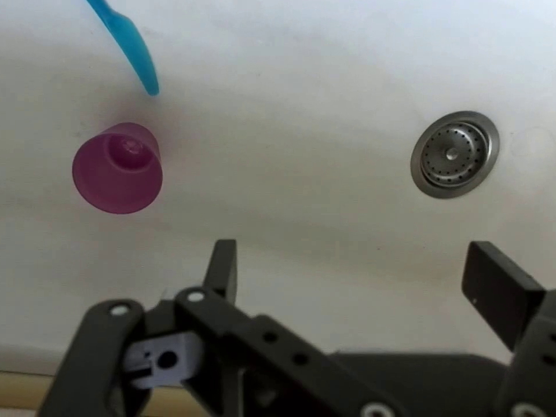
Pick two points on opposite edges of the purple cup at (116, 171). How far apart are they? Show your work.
True span ~ 8.7 cm
Endpoints: (110, 127), (123, 213)
Apparent span = sqrt((123 - 110)**2 + (213 - 127)**2) = 87 px
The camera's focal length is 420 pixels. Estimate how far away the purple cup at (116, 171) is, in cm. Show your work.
Distance from the camera = focal length * true span / apparent span = 420 * 8.7 / 87 = 42.0 cm
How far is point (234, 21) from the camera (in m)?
0.41
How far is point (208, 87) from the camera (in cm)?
43.4
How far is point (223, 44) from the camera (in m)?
0.42
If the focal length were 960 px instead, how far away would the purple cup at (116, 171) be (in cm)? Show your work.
Distance from the camera = focal length * true span / apparent span = 960 * 8.7 / 87 = 96.0 cm
